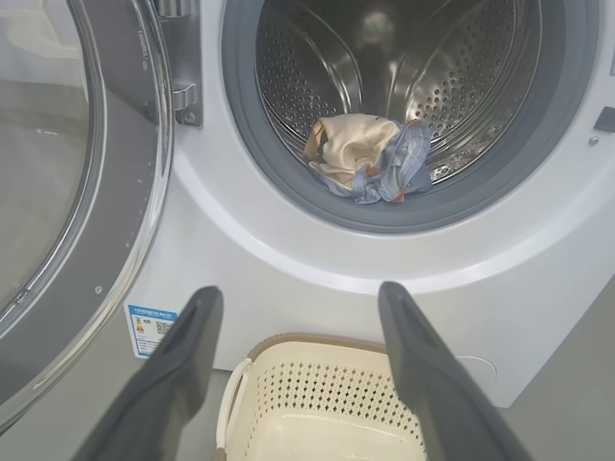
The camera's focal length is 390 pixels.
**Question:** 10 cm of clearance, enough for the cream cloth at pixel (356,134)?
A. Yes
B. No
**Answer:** A.

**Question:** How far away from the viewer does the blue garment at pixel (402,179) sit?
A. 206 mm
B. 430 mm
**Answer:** B.

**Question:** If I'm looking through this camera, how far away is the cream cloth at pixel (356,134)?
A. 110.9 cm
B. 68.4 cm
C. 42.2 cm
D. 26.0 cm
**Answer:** C.

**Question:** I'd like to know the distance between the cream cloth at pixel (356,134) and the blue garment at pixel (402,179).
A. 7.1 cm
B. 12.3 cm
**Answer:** A.

